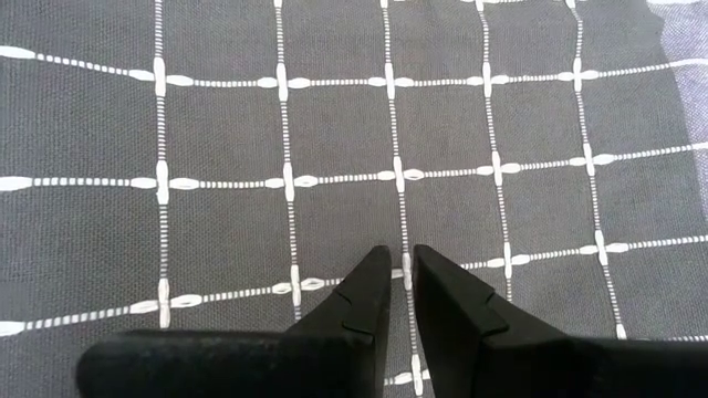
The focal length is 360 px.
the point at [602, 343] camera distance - 34 mm
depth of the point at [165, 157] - 107 mm
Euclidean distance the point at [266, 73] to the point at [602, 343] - 113 mm
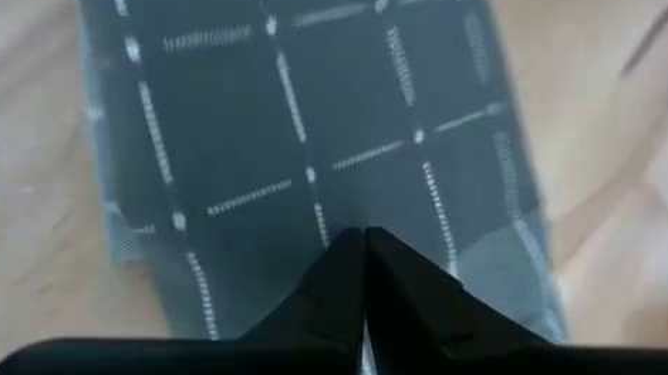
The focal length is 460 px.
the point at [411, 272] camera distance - 80 mm
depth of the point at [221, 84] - 121 mm
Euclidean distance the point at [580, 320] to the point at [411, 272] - 182 mm
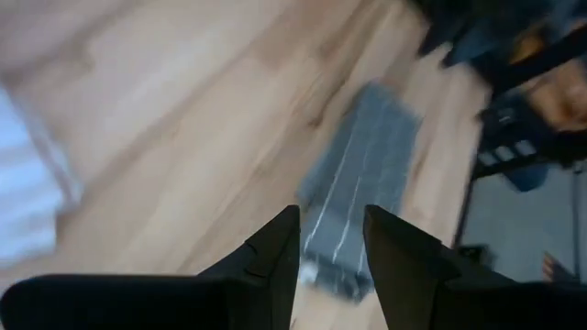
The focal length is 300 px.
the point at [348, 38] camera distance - 526 mm
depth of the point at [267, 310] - 57 mm
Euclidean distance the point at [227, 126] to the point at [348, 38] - 307 mm
